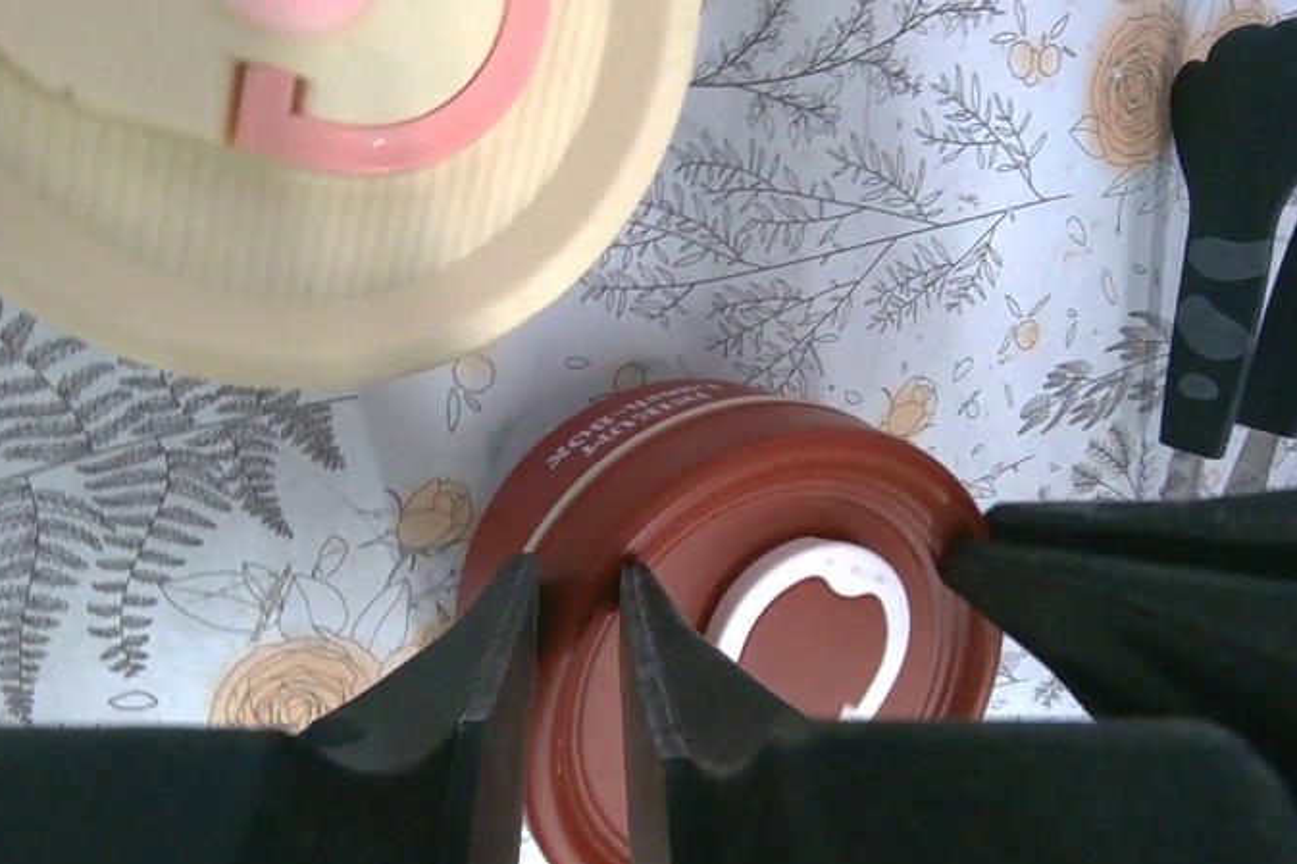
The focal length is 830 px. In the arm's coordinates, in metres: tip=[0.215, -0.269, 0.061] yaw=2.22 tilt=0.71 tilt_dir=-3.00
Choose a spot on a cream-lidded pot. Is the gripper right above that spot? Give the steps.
Cream-lidded pot: at (254, 195)
Going straight down, the gripper lands at: (580, 575)
Offset right in the image ≈ -0.049 m
Offset up in the image ≈ 0.065 m
Image right, in the arm's axes = (cos(yaw), sin(yaw)) = (cos(2.22), sin(2.22)) = (-0.605, 0.797)
Image up, in the arm's axes = (-sin(yaw), cos(yaw)) = (-0.797, -0.605)
Move = offset right · image right + offset up · image up = -0.049 · (-0.605, 0.797) + 0.065 · (-0.797, -0.605) = (-0.022, -0.078) m
Goal = tip + move = (0.215, -0.269) + (-0.022, -0.078) = (0.193, -0.347) m
Distance to move = √((-0.022)² + (-0.078)²) = 0.081 m
Lined up (within 0.02 m)? 0.081 ≥ 0.02, so no
